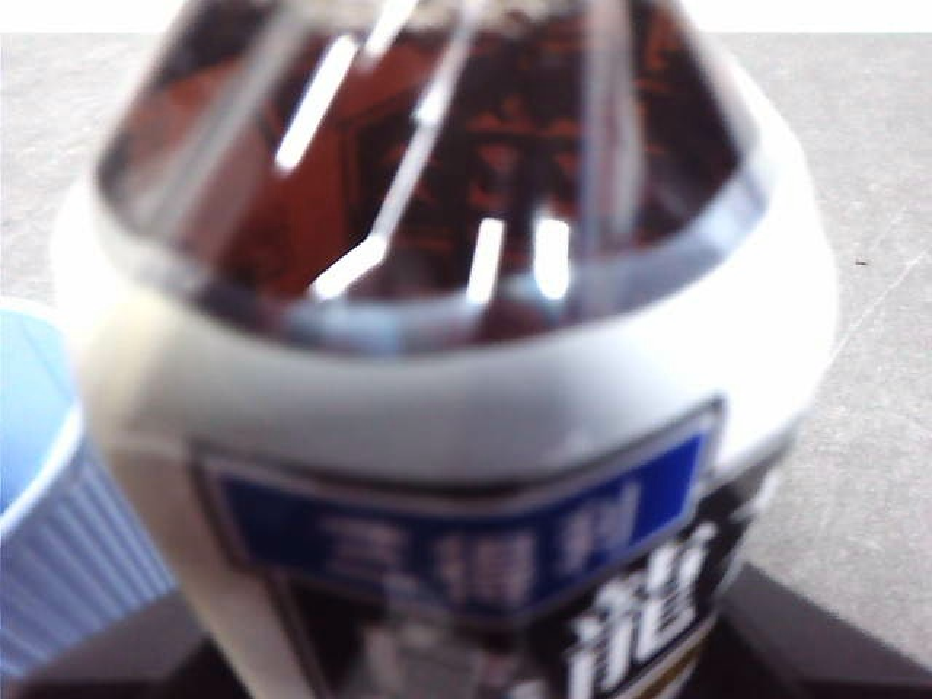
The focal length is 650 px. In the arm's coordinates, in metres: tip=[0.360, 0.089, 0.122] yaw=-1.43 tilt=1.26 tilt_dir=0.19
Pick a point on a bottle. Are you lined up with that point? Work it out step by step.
Bottle: pixel (468, 363)
Spot straight below the gripper: (482, 505)
Gap right in the image ≈ 0.000 m
Gap up in the image ≈ 0.008 m
Image right, in the arm's axes = (cos(yaw), sin(yaw)) = (cos(-1.43), sin(-1.43)) = (0.140, -0.990)
Image up, in the arm's axes = (-sin(yaw), cos(yaw)) = (0.990, 0.140)
Move = gap right × image right + gap up × image up = 0.000 × (0.140, -0.990) + 0.008 × (0.990, 0.140) = (0.008, 0.001) m
New position = tip + move = (0.360, 0.089) + (0.008, 0.001) = (0.368, 0.090) m
Distance to move = √(0.008² + 0.001²) = 0.008 m
Lined up (within 0.02 m)? 0.008 < 0.02, so yes
